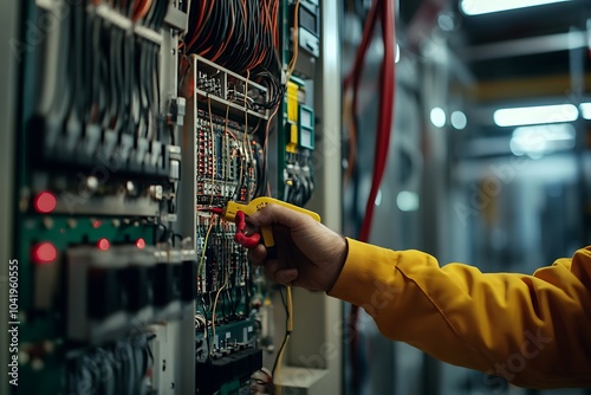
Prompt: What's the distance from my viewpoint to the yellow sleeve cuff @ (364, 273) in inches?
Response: About 47.4 inches from the camera.

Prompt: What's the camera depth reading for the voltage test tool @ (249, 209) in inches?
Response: Approximately 45.6 inches.

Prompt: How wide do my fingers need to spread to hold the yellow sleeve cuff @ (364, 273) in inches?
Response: Probably around 4.0 inches.

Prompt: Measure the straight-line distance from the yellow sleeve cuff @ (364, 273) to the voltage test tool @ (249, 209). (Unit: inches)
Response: That's roughly 8.0 inches.

